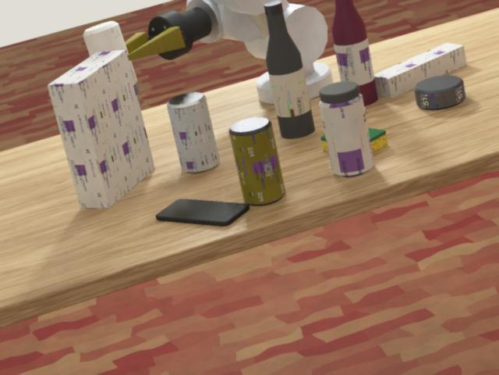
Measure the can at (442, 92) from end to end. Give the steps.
Physical size ≈ 8.2 cm
Endpoints: (416, 96), (464, 89)
Size in pixels = √((464 − 416)² + (96 − 89)²) = 49 px
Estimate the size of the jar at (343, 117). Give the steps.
Physical size ≈ 14.6 cm
Endpoints: (337, 82), (354, 176)
Size in pixels = √((354 − 337)² + (176 − 82)²) = 96 px
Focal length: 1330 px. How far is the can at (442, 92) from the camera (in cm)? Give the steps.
Distance from the camera = focal length × physical size / size in pixels = 1330 × 8.2 / 49 = 222.6 cm
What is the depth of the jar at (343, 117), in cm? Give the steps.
Distance from the camera = focal length × physical size / size in pixels = 1330 × 14.6 / 96 = 202.3 cm
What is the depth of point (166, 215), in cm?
204.3
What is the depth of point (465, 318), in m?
3.105
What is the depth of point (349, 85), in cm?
203.1
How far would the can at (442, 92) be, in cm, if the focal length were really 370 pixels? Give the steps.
Distance from the camera = focal length × physical size / size in pixels = 370 × 8.2 / 49 = 61.9 cm
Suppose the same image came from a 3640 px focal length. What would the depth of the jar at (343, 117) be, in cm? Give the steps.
Distance from the camera = focal length × physical size / size in pixels = 3640 × 14.6 / 96 = 553.6 cm
